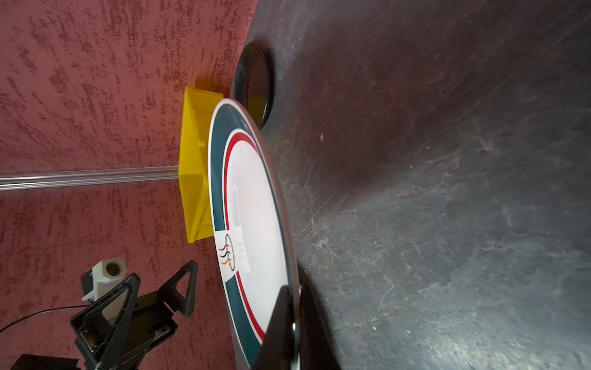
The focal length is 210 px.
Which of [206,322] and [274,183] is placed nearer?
[274,183]

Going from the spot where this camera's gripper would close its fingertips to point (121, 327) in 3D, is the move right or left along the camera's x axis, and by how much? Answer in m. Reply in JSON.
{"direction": "left", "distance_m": 0.186}

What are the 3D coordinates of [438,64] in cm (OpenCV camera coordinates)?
(10.6, -7.8, 15.0)

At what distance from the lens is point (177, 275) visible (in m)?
0.34

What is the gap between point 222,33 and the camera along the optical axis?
42.6cm

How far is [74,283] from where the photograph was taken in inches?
23.27

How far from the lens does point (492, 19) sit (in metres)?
0.12

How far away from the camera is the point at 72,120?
498 millimetres

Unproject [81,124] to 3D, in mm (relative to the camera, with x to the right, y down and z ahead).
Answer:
(-525, -129, 515)

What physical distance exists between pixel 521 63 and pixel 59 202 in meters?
1.01

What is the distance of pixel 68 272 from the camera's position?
23.39 inches

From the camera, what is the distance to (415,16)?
0.16 metres

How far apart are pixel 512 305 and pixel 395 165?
110 millimetres

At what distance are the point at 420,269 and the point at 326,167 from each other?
13.4cm

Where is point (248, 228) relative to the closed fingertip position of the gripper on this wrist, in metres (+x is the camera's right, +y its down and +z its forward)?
(-0.036, -0.011, 0.083)

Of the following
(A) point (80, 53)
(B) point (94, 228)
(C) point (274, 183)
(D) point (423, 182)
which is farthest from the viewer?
(B) point (94, 228)

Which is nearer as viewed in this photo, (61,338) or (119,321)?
(119,321)

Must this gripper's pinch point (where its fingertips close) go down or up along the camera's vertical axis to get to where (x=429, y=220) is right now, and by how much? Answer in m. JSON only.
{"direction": "up", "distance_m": 0.021}

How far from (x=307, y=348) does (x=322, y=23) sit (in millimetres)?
282

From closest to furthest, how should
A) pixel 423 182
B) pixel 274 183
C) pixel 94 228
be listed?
pixel 274 183, pixel 423 182, pixel 94 228

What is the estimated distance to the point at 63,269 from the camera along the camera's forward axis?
59.2 cm

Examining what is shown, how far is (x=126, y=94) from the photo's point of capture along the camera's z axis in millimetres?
480

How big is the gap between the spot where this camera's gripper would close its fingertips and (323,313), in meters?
0.22

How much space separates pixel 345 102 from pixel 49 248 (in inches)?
34.77

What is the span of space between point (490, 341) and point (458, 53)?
0.592 feet

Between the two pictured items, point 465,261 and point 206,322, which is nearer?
point 465,261

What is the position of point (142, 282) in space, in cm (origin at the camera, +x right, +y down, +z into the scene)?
(-47.8, 30.7, 66.4)
